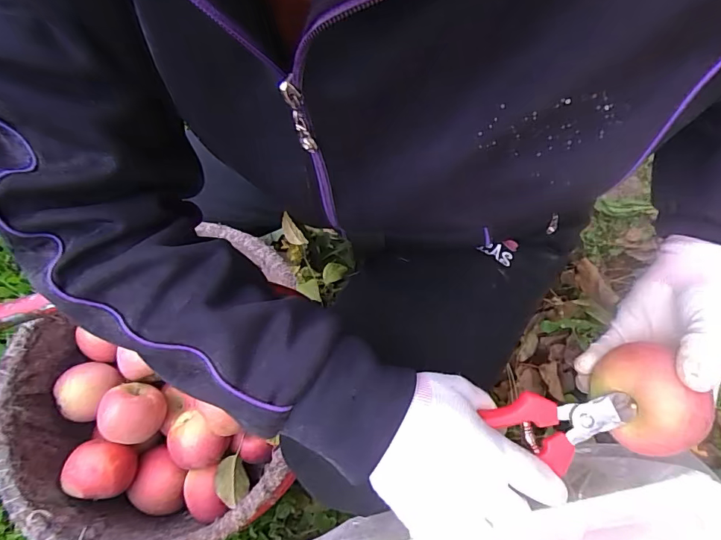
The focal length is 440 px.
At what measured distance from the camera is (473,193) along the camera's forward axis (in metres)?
0.229

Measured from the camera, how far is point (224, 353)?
24.5 cm

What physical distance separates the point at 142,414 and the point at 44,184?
39.1 centimetres

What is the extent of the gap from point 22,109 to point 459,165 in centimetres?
20.9

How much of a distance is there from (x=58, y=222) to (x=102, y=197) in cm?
3.0

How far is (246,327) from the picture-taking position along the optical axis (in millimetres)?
252

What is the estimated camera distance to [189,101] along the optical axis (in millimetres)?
220

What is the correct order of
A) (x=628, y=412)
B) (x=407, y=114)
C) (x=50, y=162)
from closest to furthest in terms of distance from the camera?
(x=407, y=114) → (x=50, y=162) → (x=628, y=412)

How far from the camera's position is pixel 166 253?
25.6cm

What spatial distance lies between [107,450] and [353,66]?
1.763 feet

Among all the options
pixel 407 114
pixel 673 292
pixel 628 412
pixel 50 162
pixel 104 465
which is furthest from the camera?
pixel 104 465

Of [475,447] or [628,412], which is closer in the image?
[475,447]

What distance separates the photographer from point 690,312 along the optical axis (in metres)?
0.290

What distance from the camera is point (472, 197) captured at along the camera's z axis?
9.10 inches

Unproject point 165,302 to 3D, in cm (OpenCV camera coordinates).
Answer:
(-11.3, 1.9, 25.5)

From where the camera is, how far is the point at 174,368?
0.880 feet

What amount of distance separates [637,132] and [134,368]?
59.2cm

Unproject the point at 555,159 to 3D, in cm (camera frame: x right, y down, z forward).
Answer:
(9.2, -5.2, 20.6)

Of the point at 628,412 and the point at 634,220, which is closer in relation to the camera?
the point at 628,412

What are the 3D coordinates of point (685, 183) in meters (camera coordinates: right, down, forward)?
(0.229, -0.061, 0.305)

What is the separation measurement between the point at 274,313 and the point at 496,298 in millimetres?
226

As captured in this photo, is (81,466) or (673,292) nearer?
(673,292)

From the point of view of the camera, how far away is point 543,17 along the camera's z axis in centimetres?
15.4
